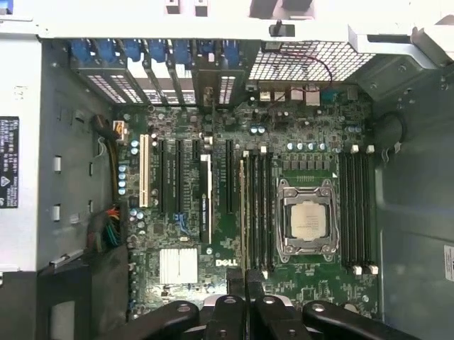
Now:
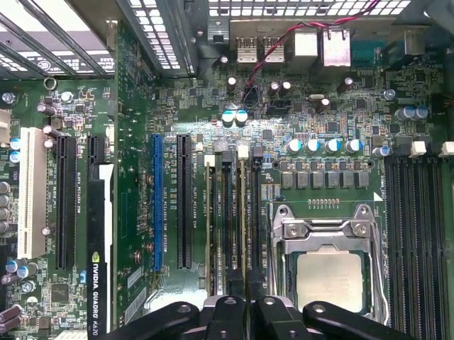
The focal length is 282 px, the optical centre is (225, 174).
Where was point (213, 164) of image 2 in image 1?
[247, 156]
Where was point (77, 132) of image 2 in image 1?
[167, 137]
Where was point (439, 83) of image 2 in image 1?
[368, 112]
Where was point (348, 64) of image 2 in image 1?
[319, 104]
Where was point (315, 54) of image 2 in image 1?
[301, 99]
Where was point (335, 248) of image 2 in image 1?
[311, 202]
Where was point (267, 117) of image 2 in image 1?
[275, 130]
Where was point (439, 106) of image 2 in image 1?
[368, 125]
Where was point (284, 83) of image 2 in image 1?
[285, 112]
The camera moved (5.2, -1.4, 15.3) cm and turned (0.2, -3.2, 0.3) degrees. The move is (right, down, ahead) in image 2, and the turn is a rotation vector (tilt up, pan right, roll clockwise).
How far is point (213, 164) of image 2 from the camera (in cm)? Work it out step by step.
Match in image 1: (247, 156)
Lens distortion: small
Corrected for the turn = (247, 156) rotated by (-0.2, 3.2, -0.3) degrees = (263, 157)
Shift in x = 263 − 213 = 50 px
Pixels from centre = 263 − 225 = 38 px
Depth = (focal length × move right − pixels from centre × move ahead) / shift = (282 × 5.2 − 38 × 15.3) / 50 = (1466.4 − 581.4) / 50 = 885 / 50 = 17.7 cm
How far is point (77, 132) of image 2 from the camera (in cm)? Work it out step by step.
Match in image 1: (167, 137)
Lens distortion: small
Corrected for the turn = (167, 137) rotated by (-0.2, 3.2, -0.3) degrees = (183, 139)
Shift in x = 183 − 77 = 106 px
Pixels from centre = 183 − 225 = -42 px
Depth = (focal length × move right − pixels from centre × move ahead) / shift = (282 × 5.2 − (-42) × 15.3) / 106 = (1466.4 − (-642.6)) / 106 = 2109 / 106 = 19.9 cm
